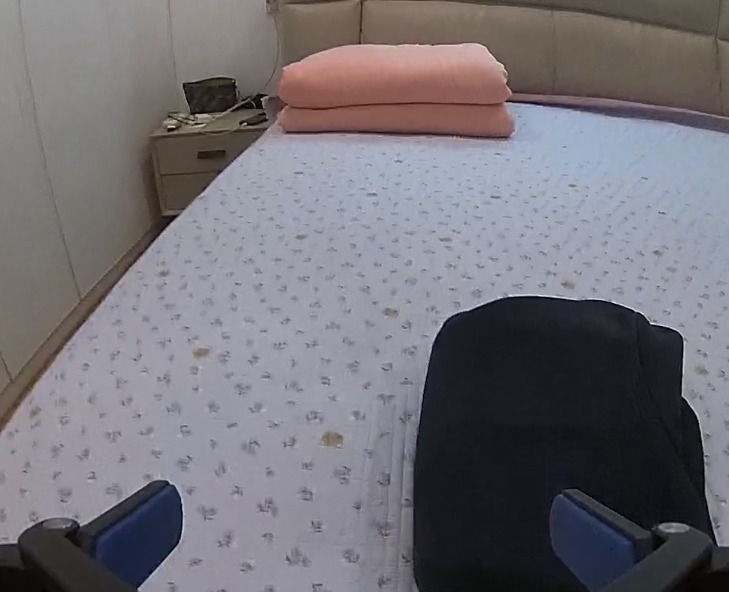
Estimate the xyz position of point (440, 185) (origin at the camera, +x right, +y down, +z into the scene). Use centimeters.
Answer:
(14.6, -21.6, 111.0)

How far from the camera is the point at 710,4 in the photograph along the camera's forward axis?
65.55 inches

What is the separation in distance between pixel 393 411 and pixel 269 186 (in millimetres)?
698

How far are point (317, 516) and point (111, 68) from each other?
1874mm

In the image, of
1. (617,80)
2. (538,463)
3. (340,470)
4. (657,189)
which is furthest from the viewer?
(617,80)

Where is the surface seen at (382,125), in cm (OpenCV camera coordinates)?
(4.6, -44.3, 145.9)

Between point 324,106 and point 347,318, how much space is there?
36.87 inches

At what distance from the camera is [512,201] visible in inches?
40.87

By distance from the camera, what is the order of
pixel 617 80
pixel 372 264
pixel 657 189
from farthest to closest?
1. pixel 617 80
2. pixel 657 189
3. pixel 372 264

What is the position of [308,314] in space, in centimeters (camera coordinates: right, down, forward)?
(-6.8, 2.3, 70.1)

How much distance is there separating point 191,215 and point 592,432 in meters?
0.82

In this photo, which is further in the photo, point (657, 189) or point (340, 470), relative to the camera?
point (657, 189)

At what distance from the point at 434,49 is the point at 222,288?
46.29 inches

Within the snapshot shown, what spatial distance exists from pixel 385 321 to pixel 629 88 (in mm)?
1654

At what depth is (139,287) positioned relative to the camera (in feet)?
2.52

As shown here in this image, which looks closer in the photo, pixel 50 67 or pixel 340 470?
pixel 340 470

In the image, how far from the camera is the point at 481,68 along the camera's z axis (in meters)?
1.40

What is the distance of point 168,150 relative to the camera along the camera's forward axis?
79.92 inches

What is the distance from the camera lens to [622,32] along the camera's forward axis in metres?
1.76

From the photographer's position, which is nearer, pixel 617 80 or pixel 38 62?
pixel 38 62

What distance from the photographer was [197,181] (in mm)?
2063

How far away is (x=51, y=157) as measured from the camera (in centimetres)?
151.8

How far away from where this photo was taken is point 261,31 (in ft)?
7.11
